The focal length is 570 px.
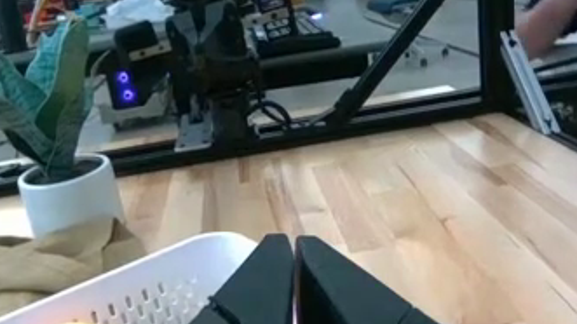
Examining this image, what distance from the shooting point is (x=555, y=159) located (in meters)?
0.585

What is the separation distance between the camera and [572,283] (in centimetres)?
35.5

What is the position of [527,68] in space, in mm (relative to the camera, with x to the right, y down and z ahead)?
(285, -112, 703)

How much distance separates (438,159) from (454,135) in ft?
0.247

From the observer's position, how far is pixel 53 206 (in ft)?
1.698

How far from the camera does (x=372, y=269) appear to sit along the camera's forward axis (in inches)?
17.22

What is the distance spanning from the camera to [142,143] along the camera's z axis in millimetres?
780

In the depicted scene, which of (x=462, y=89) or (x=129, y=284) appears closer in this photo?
(x=129, y=284)

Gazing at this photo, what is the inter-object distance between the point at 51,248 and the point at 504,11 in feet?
1.963

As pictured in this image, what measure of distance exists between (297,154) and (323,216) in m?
0.172

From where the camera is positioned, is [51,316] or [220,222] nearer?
[51,316]

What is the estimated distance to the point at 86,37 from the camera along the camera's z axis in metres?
0.518

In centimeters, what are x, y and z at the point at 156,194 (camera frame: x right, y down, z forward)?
(-15.5, 3.8, 64.9)

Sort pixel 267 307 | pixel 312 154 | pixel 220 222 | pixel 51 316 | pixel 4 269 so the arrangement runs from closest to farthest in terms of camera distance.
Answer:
pixel 267 307 → pixel 51 316 → pixel 4 269 → pixel 220 222 → pixel 312 154

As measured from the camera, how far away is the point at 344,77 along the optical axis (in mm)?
1020

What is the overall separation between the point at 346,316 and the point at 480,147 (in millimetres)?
607

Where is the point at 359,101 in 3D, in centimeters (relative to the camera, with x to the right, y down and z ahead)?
(9.0, -7.8, 74.0)

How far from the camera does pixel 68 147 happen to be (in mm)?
542

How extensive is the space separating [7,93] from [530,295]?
0.458 meters

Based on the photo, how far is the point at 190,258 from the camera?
0.355 m

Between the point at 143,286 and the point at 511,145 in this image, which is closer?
the point at 143,286

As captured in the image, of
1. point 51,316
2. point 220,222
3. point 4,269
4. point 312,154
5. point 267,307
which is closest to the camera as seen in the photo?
point 267,307

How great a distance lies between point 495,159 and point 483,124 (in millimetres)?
111
